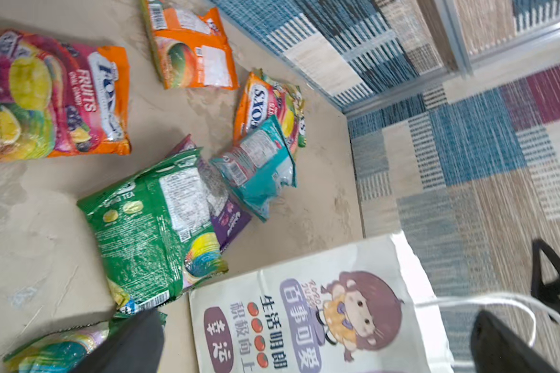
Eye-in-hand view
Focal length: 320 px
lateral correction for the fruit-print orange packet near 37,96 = left
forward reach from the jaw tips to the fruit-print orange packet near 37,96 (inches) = 9.0
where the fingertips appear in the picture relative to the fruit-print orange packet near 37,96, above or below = below
